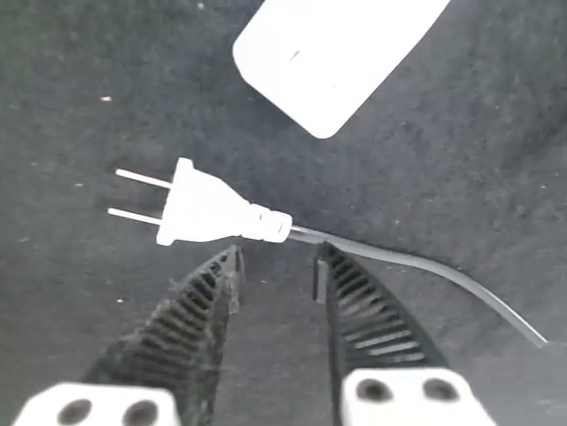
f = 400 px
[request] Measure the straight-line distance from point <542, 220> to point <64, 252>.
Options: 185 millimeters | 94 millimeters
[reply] 185 millimeters
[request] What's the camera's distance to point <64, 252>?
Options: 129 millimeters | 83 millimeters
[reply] 129 millimeters
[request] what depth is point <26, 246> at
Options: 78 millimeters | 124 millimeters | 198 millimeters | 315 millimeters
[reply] 124 millimeters
